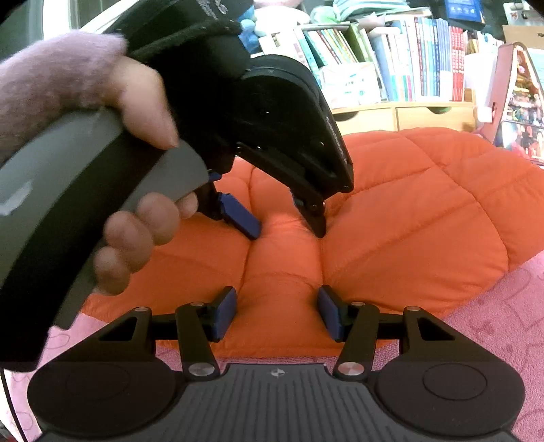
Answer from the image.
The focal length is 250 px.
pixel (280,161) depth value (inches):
5
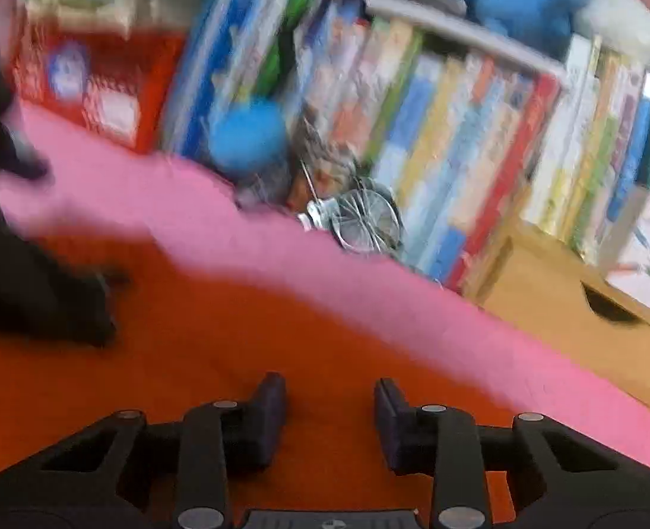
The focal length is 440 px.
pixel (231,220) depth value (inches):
15
